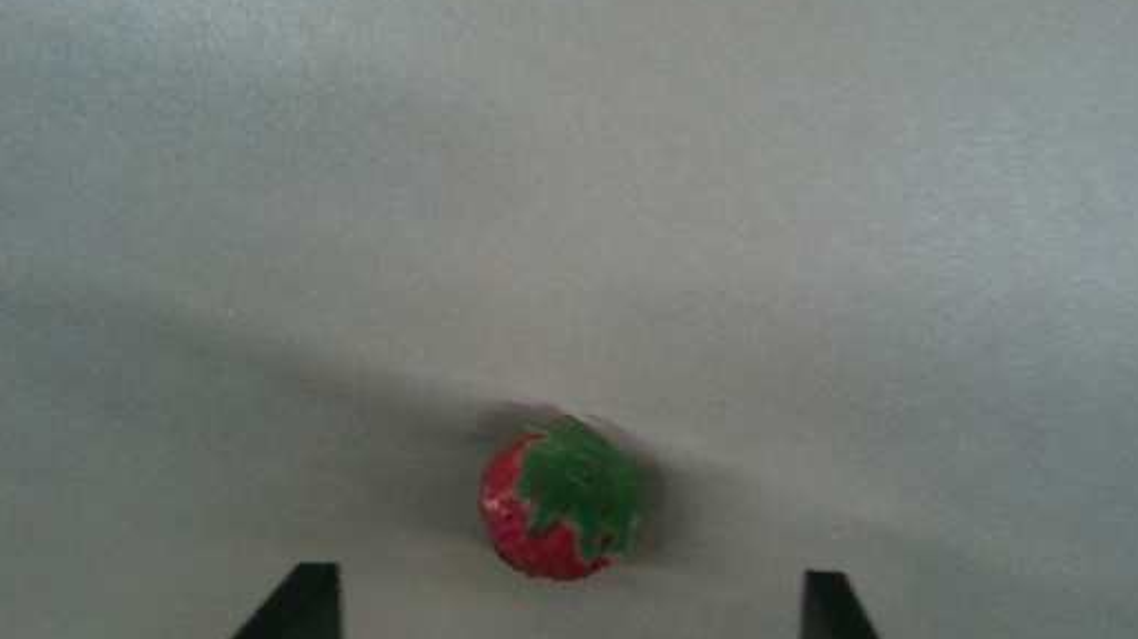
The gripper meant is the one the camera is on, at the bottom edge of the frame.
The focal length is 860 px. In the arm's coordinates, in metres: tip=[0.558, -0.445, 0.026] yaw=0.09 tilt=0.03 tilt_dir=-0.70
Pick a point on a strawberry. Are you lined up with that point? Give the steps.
Strawberry: at (562, 495)
Spot straight below the gripper: (576, 565)
Error right in the image ≈ -0.002 m
Error up in the image ≈ 0.026 m
Image right, in the arm's axes = (cos(yaw), sin(yaw)) = (cos(0.09), sin(0.09)) = (0.996, 0.090)
Image up, in the arm's axes = (-sin(yaw), cos(yaw)) = (-0.090, 0.996)
Move = error right × image right + error up × image up = -0.002 × (0.996, 0.090) + 0.026 × (-0.090, 0.996) = (-0.004, 0.026) m
Target = tip + move = (0.558, -0.445) + (-0.004, 0.026) = (0.554, -0.419) m
Length of the move = √((-0.004)² + 0.026²) = 0.026 m
Lined up (within 0.02 m)? 0.026 ≥ 0.02, so no
